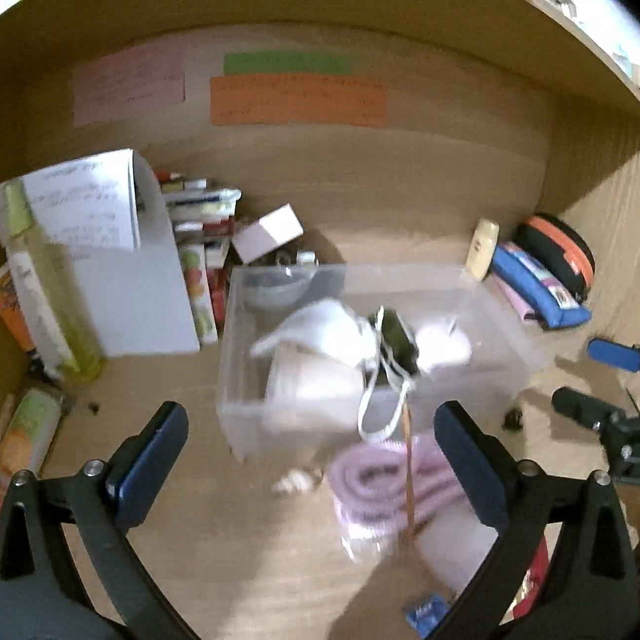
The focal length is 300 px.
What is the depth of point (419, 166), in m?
0.353
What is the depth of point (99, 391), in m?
0.252
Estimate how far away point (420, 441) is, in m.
0.194
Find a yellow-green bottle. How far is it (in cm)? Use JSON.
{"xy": [61, 323], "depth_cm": 21.8}
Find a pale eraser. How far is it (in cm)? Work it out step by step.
Position in the image: (274, 230)
Endpoints: (236, 250), (296, 217)
Span in the image = √((296 - 236)² + (250 - 217)²) = 68 px
Physical span ≈ 7.2 cm
Distance = focal length × physical span / span in the image = 300 × 7.2 / 68 = 31.8 cm
